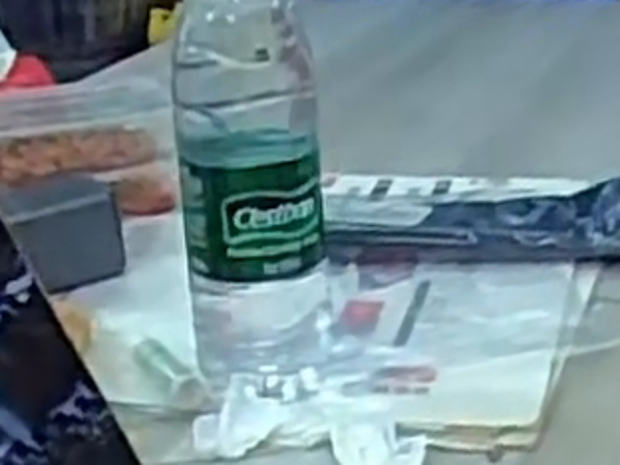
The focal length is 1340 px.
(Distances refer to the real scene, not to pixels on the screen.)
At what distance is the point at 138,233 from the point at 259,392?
238 millimetres

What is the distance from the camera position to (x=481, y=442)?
1.872ft

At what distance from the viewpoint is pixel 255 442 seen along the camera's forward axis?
581 mm

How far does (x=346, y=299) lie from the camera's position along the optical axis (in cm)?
71.6

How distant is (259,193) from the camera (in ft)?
1.885

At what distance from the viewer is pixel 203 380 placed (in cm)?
64.5

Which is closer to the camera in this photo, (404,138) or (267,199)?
(267,199)

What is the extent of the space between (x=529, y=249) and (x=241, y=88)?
0.220m

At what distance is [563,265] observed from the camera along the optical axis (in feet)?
2.358

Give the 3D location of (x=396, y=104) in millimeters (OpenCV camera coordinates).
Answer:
(69, -103, 1073)

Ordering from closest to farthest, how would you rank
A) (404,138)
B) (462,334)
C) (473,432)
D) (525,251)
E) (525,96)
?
(473,432) < (462,334) < (525,251) < (404,138) < (525,96)

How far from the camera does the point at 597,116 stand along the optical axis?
116.1 cm

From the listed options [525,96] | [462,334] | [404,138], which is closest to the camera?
[462,334]

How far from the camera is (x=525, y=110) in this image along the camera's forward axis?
1153 millimetres

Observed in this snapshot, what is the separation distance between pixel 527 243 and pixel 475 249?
0.029 meters

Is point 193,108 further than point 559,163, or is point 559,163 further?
point 559,163

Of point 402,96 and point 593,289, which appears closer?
point 593,289

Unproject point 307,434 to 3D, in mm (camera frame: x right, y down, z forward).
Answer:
(-1, 88, 583)

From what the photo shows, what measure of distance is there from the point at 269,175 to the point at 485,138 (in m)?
0.538

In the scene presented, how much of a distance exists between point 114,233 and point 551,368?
270mm

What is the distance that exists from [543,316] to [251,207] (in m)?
0.179

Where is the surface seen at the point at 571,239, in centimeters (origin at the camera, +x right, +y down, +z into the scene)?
(14.3, 0.4, 73.1)

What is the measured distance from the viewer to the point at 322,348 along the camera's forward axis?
2.116 ft
